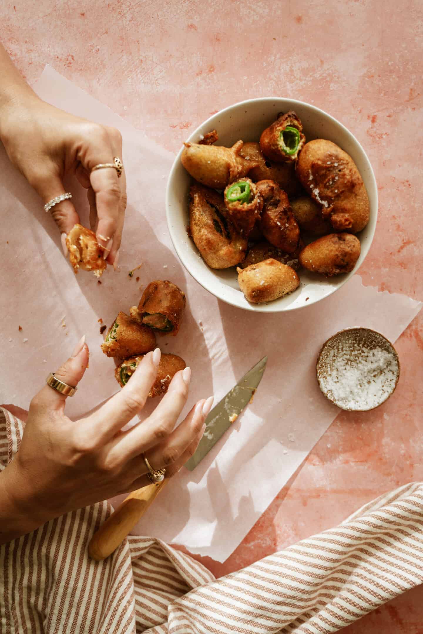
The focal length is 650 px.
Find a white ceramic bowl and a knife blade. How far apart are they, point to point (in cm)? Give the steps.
White ceramic bowl: pixel (252, 129), depth ≈ 47.4 cm
Knife blade: pixel (227, 412), depth ≈ 51.3 cm
Gap in the image plane ≈ 21.3 cm
Depth gap = 51.3 − 47.4 = 3.9 cm
Straight-line distance = √(gap in the image plane² + depth gap²) = √(21.3² + 3.9²) = 21.7 cm
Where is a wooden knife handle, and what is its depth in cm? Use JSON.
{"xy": [123, 520], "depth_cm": 49.0}
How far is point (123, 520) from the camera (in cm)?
49.0
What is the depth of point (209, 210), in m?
0.47
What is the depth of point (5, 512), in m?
0.46
